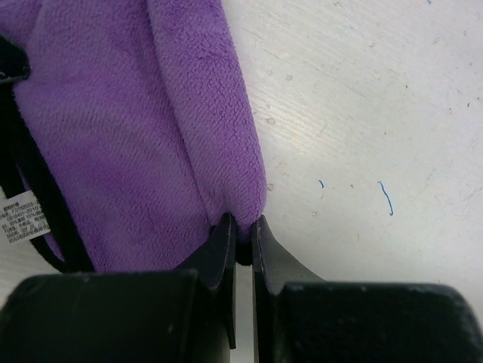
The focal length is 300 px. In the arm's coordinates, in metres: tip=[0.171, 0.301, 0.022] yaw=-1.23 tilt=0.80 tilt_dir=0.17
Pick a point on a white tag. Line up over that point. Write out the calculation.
White tag: at (23, 218)
Where the gripper would land: (239, 215)
Offset right in the picture ≈ -0.102 m
Offset up in the picture ≈ 0.003 m
Picture right, in the arm's axes = (cos(yaw), sin(yaw)) = (cos(-1.23), sin(-1.23)) = (0.334, -0.942)
Picture up, in the arm's axes = (-sin(yaw), cos(yaw)) = (0.942, 0.334)
Move = offset right × picture right + offset up × picture up = -0.102 × (0.334, -0.942) + 0.003 × (0.942, 0.334) = (-0.031, 0.097) m
Goal = tip + move = (0.171, 0.301) + (-0.031, 0.097) = (0.140, 0.398) m
Length of the move = √((-0.031)² + 0.097²) = 0.102 m
Lined up to begin with (within 0.02 m)? 0.102 ≥ 0.02, so no
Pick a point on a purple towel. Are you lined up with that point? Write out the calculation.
Purple towel: at (133, 101)
Where the gripper would land: (239, 215)
Offset right in the picture ≈ -0.051 m
Offset up in the picture ≈ 0.056 m
Picture right, in the arm's axes = (cos(yaw), sin(yaw)) = (cos(-1.23), sin(-1.23)) = (0.334, -0.942)
Picture up, in the arm's axes = (-sin(yaw), cos(yaw)) = (0.942, 0.334)
Move = offset right × picture right + offset up × picture up = -0.051 × (0.334, -0.942) + 0.056 × (0.942, 0.334) = (0.036, 0.067) m
Goal = tip + move = (0.171, 0.301) + (0.036, 0.067) = (0.207, 0.368) m
Length of the move = √(0.036² + 0.067²) = 0.076 m
Lined up (within 0.02 m)? 0.076 ≥ 0.02, so no
